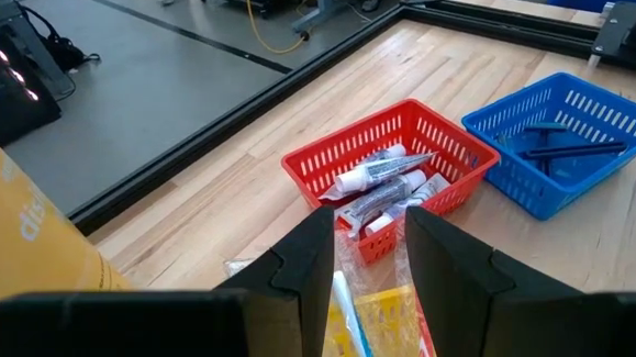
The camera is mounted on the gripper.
Say whether the arm needs to shift left or right to align with the blue basket at column 603, row 116.

right

Work out how far left or right the red basket at column 408, row 124 is from the claw. No need to be exact.

6cm to the right

From the fingertips, how far forward (along the gripper axis) is the red basket at column 408, row 124? No need to be exact.

25cm

